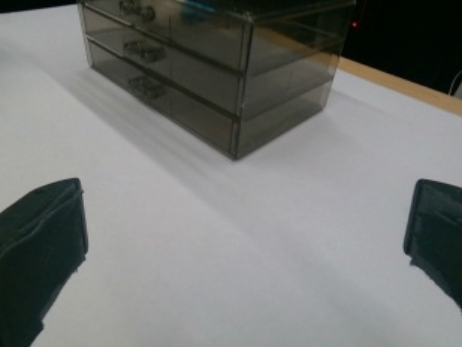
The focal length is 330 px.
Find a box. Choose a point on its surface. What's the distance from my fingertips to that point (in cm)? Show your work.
Where the fingertips would meet: at (241, 192), depth ≈ 11.2 cm
Box: at (214, 71), depth ≈ 23.2 cm
Ahead = object depth - fingertip depth = 23.2 - 11.2 = 12.0 cm
Right of the fingertips ≈ -1.0 cm
Down from the fingertips ≈ -7.8 cm
Distance = √(ahead² + right² + down²) = √(12.0² + (-1.0)² + (-7.8)²) = 14.3 cm
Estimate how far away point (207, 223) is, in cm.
20.4
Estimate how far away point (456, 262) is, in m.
0.073
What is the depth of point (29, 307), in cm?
6.3
